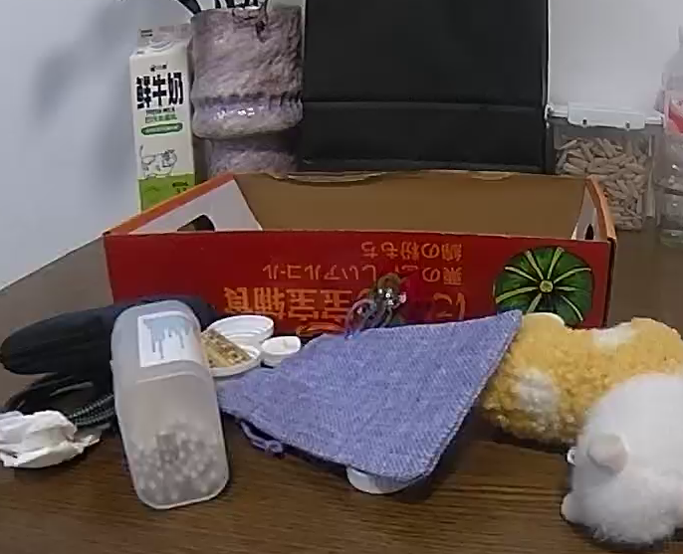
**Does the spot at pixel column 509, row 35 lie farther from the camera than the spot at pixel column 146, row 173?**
no

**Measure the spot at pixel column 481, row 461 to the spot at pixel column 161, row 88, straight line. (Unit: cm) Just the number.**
68.0

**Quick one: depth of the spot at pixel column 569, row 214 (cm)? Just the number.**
62.4

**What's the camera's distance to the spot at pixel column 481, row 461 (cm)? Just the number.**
31.8

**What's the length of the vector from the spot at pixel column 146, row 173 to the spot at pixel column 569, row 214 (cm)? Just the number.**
51.0

